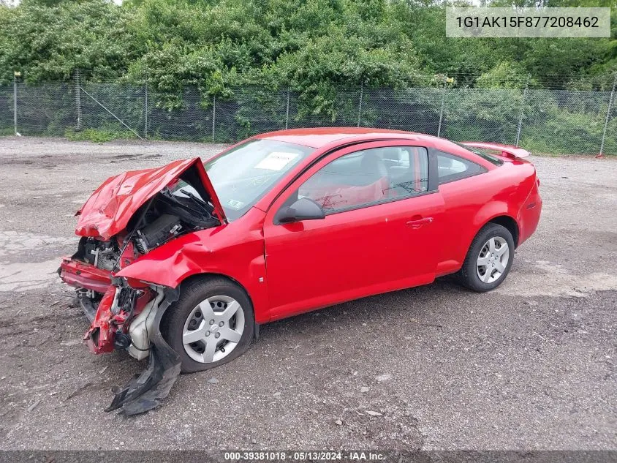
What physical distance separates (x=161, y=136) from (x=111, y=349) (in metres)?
17.5

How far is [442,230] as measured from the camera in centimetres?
456

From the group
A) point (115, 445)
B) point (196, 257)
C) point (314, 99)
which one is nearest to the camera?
point (115, 445)

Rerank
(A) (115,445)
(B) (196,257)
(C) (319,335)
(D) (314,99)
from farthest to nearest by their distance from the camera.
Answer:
(D) (314,99), (C) (319,335), (B) (196,257), (A) (115,445)

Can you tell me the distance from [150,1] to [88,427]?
25.4 meters

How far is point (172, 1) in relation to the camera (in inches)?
1046

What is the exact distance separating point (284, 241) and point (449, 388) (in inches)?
59.7

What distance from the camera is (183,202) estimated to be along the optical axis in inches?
147

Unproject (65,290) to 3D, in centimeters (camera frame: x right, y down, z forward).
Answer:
(-226, 55, 488)

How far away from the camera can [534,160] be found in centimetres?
1666

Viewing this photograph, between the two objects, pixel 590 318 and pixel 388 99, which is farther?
pixel 388 99

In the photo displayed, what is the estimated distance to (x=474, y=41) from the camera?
27.0 m

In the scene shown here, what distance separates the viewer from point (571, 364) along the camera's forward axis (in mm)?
3867

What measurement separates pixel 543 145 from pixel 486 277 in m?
15.5

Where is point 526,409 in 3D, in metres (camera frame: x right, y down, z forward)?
(1.38, 1.13, 3.32)

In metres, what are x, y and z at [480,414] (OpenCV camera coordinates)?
(1.07, 1.14, 3.27)

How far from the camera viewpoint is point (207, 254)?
11.5 ft

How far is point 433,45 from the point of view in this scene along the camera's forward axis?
1032 inches

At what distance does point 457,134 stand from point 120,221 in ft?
56.3

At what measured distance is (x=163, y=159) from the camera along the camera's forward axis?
1471 cm

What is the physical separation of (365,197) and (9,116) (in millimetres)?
20163

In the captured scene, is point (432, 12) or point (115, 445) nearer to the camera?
point (115, 445)

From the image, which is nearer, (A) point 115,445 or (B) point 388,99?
(A) point 115,445
